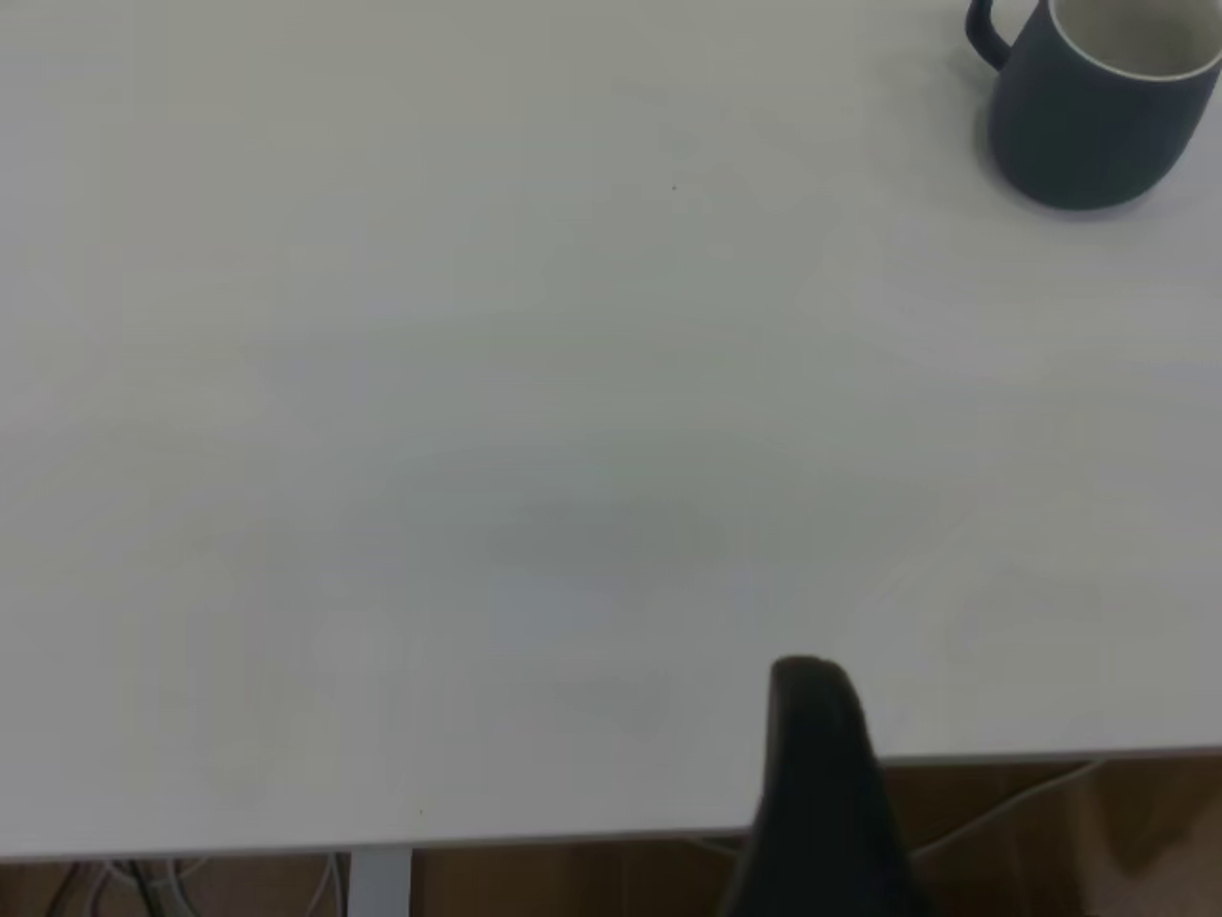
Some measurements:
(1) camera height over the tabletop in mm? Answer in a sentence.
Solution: It's 460 mm up.
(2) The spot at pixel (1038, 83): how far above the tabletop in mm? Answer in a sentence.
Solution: Its height is 65 mm.
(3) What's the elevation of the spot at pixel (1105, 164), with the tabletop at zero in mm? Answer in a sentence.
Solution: It's 40 mm up.
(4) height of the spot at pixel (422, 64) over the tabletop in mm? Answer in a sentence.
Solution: It's 0 mm up.
